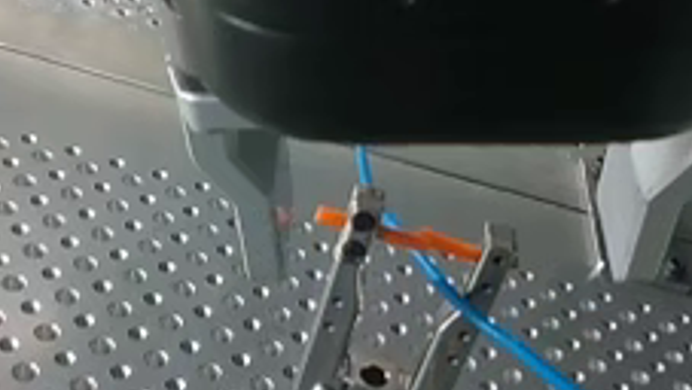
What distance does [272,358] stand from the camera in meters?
0.358

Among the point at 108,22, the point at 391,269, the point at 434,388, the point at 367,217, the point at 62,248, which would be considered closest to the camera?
the point at 367,217

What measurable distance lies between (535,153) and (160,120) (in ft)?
0.698

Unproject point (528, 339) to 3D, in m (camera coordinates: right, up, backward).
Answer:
(0.080, -0.064, -0.403)

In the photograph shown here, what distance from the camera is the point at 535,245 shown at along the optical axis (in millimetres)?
461

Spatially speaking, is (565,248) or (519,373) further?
(565,248)

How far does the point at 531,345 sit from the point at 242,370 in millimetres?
130

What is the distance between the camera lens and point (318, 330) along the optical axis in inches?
7.24

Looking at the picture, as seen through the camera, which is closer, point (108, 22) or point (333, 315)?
point (333, 315)

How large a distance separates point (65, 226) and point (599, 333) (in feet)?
0.783

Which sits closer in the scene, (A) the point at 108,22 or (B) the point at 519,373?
(B) the point at 519,373

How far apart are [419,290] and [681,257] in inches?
6.41

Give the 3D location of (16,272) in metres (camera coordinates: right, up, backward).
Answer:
(-0.126, -0.030, -0.361)

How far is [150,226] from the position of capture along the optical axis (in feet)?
1.314

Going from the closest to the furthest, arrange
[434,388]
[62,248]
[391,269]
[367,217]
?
[367,217] → [434,388] → [62,248] → [391,269]

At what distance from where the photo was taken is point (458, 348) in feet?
0.601

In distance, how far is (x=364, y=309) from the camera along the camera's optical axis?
0.393m

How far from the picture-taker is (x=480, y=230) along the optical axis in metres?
0.460

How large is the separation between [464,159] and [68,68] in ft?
0.703

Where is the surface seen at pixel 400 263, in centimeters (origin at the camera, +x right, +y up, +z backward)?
(2.5, -3.1, -42.2)

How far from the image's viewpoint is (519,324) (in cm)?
40.9

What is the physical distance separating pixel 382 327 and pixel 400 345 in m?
0.012

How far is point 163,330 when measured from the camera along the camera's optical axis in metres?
0.356
